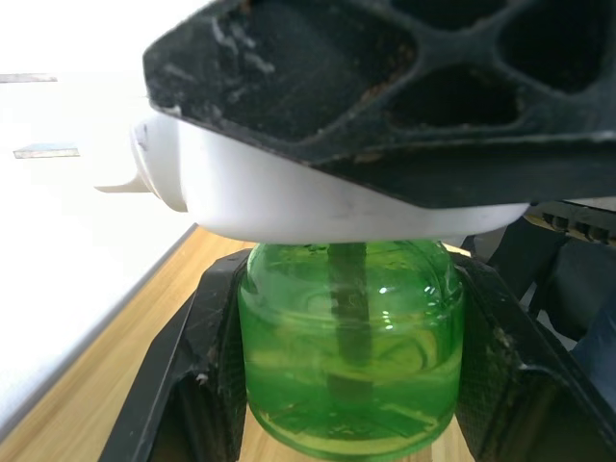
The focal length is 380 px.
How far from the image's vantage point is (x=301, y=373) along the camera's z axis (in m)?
0.06

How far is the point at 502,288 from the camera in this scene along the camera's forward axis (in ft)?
0.22

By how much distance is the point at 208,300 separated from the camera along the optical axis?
0.07 meters

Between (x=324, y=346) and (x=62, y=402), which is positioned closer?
(x=324, y=346)

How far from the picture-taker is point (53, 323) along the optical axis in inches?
8.41

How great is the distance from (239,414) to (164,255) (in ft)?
0.92

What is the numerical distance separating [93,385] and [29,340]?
0.181ft

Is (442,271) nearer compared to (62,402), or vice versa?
(442,271)

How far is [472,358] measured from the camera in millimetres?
65

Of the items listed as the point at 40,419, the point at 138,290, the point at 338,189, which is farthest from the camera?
the point at 138,290

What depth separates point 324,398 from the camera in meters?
0.06

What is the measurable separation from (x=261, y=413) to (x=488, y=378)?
4.0 centimetres

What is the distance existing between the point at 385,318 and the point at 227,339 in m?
0.03

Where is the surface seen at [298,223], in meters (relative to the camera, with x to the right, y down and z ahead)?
(-0.001, -0.001, 0.052)

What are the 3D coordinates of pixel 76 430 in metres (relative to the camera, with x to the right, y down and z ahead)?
(-0.130, 0.114, 0.213)

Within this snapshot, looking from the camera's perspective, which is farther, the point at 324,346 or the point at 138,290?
the point at 138,290

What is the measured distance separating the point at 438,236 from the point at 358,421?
35 mm

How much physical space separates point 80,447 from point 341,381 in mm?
215

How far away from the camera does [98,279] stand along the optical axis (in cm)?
24.3

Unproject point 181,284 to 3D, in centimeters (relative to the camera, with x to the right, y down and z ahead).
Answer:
(-10.4, 4.6, 31.9)

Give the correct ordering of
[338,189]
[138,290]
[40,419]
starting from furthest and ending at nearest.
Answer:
[138,290] → [40,419] → [338,189]

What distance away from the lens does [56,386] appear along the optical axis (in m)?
0.23

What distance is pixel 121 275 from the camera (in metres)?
0.27
